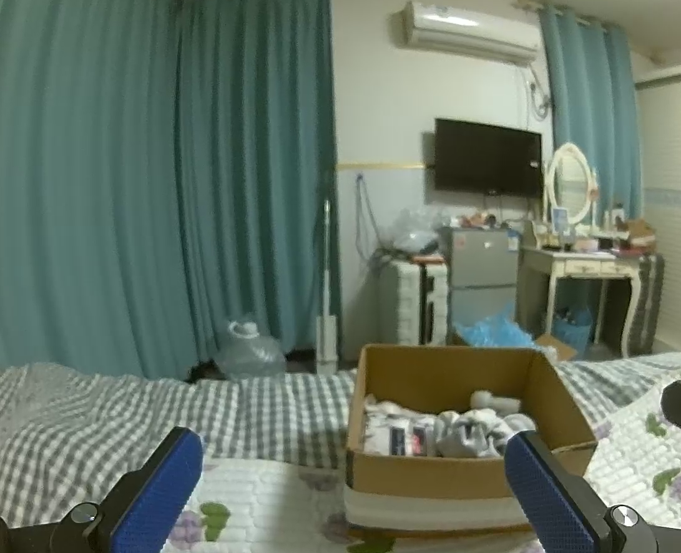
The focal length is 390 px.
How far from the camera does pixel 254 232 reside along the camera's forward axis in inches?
85.12

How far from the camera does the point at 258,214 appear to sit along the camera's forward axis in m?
2.173

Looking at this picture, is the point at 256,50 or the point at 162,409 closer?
the point at 162,409

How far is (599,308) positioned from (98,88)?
3023mm

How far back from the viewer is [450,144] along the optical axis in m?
2.049

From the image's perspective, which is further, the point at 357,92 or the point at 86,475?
the point at 357,92

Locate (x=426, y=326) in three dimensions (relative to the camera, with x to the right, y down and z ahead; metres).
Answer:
(0.421, 0.240, 1.858)

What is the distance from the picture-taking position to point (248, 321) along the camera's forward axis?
221.2cm

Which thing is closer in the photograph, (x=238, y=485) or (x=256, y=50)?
(x=238, y=485)

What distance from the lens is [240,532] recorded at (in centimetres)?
28.7

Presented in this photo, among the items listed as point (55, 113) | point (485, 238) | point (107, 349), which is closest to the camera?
point (55, 113)

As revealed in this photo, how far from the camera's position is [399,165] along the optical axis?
6.962ft

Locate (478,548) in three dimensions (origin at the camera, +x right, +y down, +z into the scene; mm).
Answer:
(125, 239, 265)

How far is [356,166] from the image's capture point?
212.1cm

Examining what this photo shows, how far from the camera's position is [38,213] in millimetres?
843

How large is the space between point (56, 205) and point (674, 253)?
10.686ft

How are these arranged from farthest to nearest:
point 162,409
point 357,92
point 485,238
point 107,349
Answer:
point 357,92
point 485,238
point 107,349
point 162,409

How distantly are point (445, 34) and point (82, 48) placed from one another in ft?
6.023

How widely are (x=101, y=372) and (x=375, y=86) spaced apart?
1.983m

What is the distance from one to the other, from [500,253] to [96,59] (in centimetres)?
202.8

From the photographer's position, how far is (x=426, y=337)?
187.2 cm

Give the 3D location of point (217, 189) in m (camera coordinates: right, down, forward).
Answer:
(-0.700, -0.511, 2.100)

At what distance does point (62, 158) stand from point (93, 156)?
19.7 centimetres
